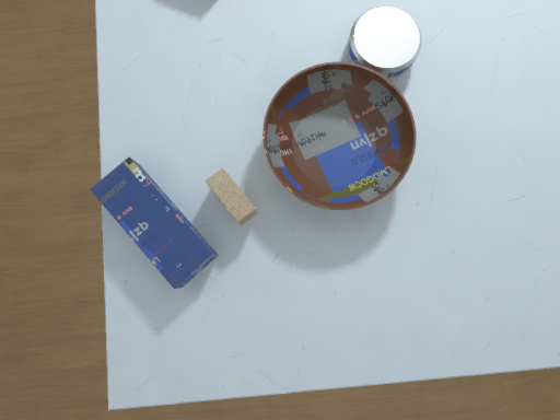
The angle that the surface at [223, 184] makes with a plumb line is 90°.
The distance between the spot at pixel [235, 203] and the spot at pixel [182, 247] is 3 inches.
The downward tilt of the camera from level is 82°.
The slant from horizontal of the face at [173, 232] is 0°.
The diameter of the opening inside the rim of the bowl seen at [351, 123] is 6 inches.
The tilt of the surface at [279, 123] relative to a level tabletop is 50°.
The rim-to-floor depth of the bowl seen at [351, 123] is 2 inches.
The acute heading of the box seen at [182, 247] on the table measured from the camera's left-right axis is 48°.
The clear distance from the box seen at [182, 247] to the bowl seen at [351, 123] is 4 inches.
